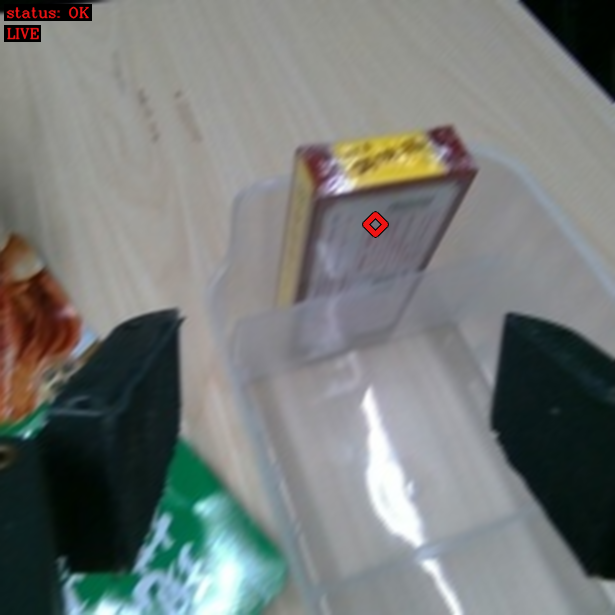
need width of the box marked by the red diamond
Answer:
about 2.5 in
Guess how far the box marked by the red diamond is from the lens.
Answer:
about 8.0 in
